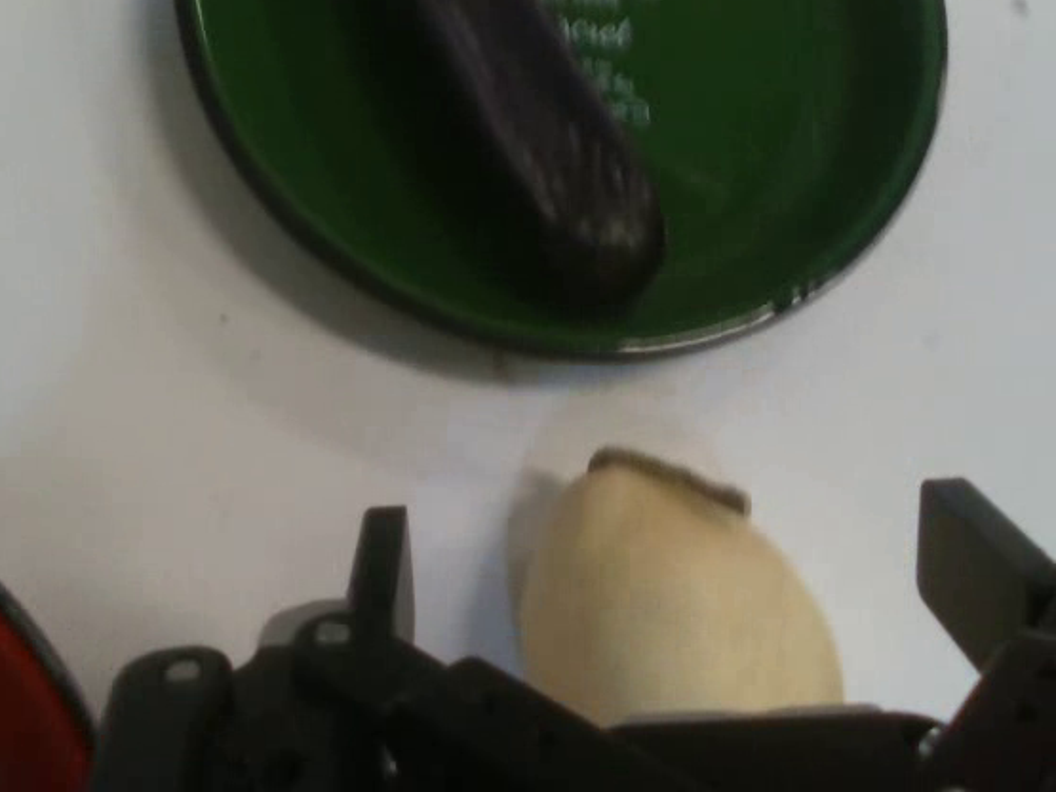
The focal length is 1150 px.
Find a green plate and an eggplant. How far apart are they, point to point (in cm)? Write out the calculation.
Green plate: pixel (754, 19), depth: about 37.1 cm
Eggplant: pixel (581, 183), depth: about 30.4 cm
Difference across the image: about 8.8 cm
Depth difference = 37.1 - 30.4 = 6.7 cm
Distance = sqrt(difference across the image^2 + depth difference^2) = sqrt(8.8^2 + 6.7^2) = 11.1 cm
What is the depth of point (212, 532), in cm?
30.5
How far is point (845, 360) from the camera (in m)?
0.345
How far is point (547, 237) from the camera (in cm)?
30.5
